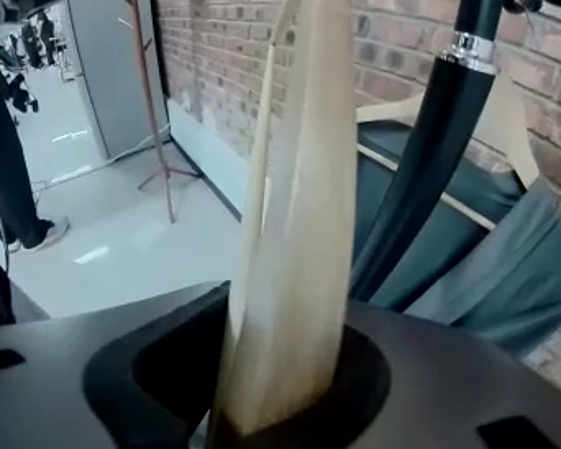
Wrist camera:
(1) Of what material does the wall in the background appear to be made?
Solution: Brick
(2) How far away from the viewer does the wooden rack at [136, 23] sit (centimetres)?
Solution: 66.9 cm
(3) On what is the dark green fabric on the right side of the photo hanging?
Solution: The dark green fabric is hanging on a light-coloured clothes hanger.
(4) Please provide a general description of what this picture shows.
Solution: The picture shows pale gripper parts in the foreground of an indoor room, with a wooden coat stand on a pale floor, garments on a hanger in front of a wall, and a partly visible person on the left.
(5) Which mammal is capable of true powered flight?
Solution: The bat
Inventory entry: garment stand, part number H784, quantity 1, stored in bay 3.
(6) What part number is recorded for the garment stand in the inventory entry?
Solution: H784
